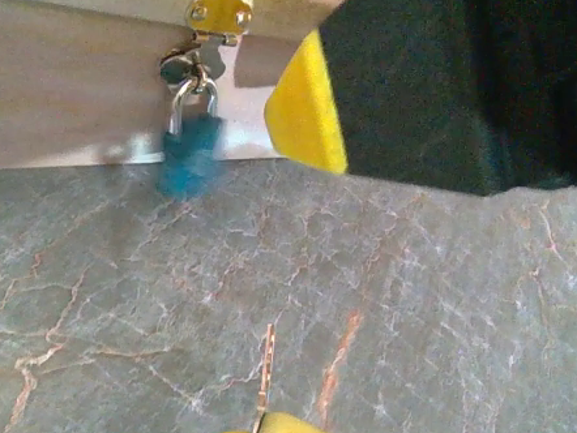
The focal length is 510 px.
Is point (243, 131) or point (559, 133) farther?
point (243, 131)

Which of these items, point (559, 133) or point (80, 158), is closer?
point (559, 133)

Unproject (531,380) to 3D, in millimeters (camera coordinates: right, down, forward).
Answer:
(123, 83, 264)

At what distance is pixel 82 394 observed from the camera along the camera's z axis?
0.144m

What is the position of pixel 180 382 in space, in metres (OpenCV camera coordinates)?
(-0.035, 0.054, 0.162)

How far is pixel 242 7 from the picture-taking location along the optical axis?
15.5 centimetres

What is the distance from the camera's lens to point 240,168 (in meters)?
0.236

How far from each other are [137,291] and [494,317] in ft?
0.634

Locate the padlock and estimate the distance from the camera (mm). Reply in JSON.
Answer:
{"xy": [191, 149], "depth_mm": 178}

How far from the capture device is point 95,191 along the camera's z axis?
0.613 feet

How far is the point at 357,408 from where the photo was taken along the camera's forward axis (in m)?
0.195

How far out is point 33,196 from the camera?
171 millimetres

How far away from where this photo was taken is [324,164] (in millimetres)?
127

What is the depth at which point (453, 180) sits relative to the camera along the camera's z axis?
0.107 metres

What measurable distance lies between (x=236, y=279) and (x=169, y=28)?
0.094m

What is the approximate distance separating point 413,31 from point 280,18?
73 mm

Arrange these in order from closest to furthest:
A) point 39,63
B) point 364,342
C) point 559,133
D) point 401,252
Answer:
point 559,133 < point 39,63 < point 364,342 < point 401,252

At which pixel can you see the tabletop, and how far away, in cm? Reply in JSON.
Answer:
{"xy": [33, 333], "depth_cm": 14.6}

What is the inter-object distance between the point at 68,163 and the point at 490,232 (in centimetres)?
24.9

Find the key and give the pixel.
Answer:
[268, 380]
